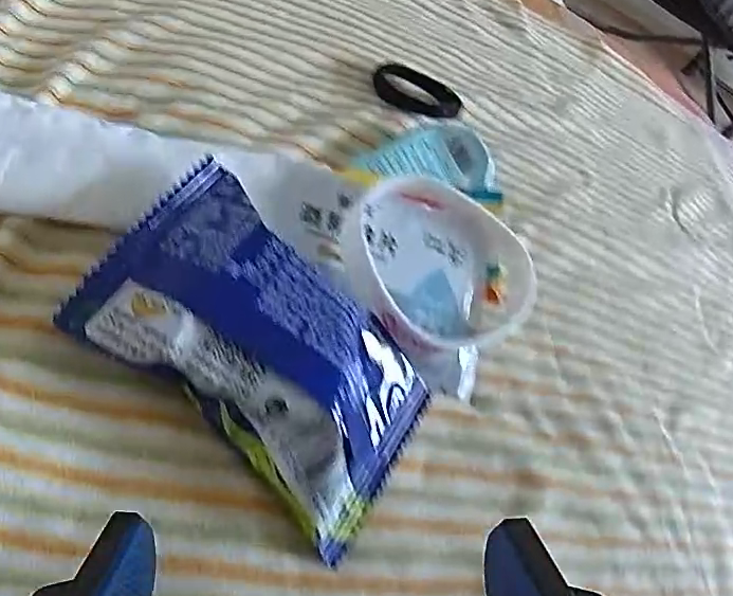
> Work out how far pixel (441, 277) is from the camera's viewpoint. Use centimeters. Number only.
21.1
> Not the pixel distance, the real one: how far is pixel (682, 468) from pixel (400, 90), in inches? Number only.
8.0
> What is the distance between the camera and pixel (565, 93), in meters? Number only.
0.379
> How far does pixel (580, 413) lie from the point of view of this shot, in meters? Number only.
0.227
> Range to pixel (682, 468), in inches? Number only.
9.5
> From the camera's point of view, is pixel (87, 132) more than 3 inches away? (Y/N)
Y.
